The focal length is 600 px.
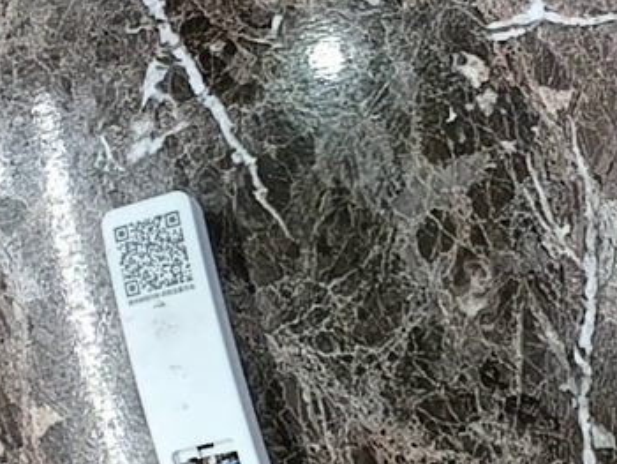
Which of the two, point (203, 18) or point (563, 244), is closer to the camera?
point (563, 244)

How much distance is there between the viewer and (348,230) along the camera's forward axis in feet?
0.736

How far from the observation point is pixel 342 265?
222mm

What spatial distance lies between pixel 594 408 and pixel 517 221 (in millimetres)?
80

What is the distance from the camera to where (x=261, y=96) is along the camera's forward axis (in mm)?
235

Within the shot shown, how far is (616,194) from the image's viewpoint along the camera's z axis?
21.9 cm

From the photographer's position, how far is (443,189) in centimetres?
22.4

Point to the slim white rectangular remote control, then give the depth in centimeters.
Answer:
(168, 350), 20.1 centimeters

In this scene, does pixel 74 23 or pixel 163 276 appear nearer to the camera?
pixel 163 276

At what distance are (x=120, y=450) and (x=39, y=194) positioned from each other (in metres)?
0.107

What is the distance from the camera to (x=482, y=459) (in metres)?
0.208

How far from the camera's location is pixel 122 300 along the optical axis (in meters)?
0.205

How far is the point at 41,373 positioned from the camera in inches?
8.84

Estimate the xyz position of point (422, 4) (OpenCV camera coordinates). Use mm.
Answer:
(46, -95, 236)

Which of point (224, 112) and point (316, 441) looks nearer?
point (316, 441)

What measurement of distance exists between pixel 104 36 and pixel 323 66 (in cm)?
9.8

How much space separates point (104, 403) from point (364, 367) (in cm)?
10.2

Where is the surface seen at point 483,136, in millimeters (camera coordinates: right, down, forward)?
(68, -37, 226)
